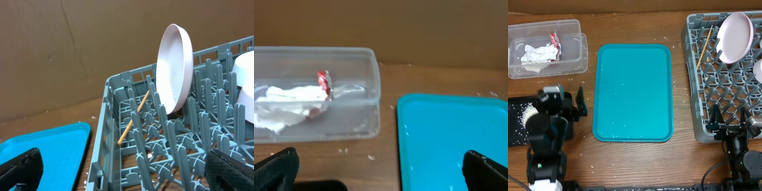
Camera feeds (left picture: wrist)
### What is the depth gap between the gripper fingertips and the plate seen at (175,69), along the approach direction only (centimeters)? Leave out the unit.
30.4

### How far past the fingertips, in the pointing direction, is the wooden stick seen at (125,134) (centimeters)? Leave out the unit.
21.0

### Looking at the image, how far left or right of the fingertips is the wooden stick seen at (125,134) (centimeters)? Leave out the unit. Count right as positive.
0.2

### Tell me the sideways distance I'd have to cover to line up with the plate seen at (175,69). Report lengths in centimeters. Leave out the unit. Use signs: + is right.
11.5

